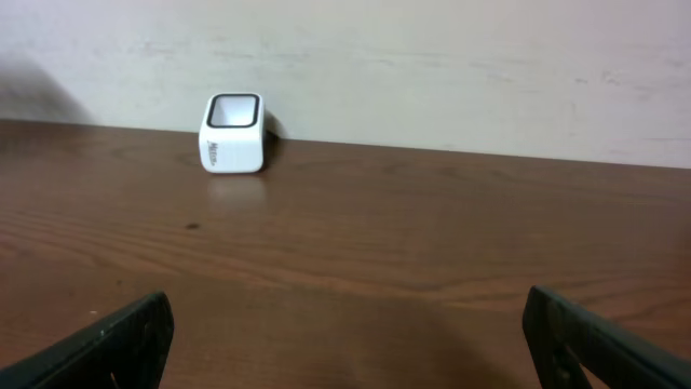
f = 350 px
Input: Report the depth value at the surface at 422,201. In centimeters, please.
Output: 45.4 centimeters
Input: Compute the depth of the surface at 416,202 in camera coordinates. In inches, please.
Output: 17.8 inches
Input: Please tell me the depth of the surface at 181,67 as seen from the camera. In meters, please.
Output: 0.582 meters
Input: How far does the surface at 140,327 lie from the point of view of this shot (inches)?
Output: 3.1 inches
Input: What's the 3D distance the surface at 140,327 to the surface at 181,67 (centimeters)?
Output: 59.9 centimeters
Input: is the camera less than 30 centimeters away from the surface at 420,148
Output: no
